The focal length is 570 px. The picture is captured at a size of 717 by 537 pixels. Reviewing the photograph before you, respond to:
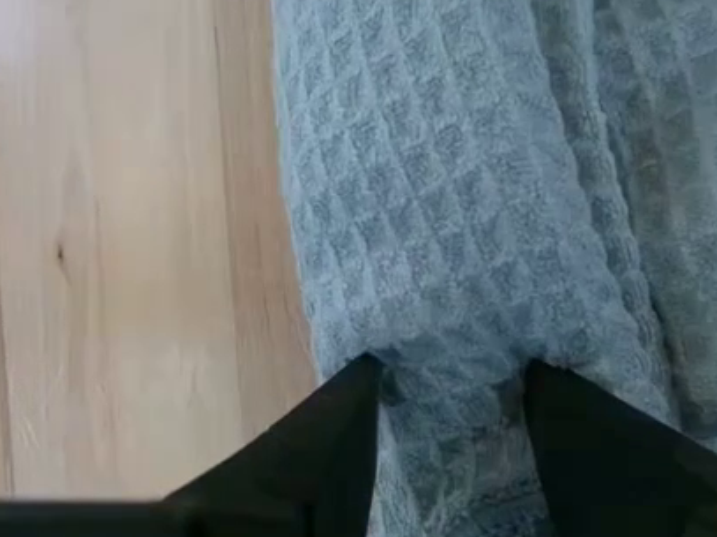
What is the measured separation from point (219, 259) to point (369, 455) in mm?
76

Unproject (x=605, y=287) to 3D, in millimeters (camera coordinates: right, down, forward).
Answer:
(41, 3, 93)

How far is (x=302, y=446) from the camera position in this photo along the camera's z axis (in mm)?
69

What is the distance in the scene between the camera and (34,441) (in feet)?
0.585

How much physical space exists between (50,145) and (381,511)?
0.140m

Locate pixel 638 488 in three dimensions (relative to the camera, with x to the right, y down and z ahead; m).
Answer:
(0.031, 0.024, 0.061)

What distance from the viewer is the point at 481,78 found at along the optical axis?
97 mm

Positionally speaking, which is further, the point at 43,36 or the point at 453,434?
the point at 43,36

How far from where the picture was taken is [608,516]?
0.221ft

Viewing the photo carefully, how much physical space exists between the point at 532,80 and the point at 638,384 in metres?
0.054

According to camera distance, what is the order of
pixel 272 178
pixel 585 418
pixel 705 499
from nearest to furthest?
pixel 705 499 → pixel 585 418 → pixel 272 178

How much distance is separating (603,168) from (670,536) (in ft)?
0.202

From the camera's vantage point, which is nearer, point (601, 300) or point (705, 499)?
point (705, 499)

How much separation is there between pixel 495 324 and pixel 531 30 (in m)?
0.050

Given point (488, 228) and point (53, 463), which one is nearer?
point (488, 228)

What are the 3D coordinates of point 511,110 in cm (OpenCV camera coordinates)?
(2.6, -2.6, 9.5)

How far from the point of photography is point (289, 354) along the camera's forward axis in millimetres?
138

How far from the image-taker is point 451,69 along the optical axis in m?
0.099

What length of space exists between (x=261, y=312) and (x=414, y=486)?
5.7 cm

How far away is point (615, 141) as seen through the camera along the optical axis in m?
0.099

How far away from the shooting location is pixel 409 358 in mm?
105

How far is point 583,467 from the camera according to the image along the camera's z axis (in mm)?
75

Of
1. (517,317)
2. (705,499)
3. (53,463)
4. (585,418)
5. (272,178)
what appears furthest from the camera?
(53,463)
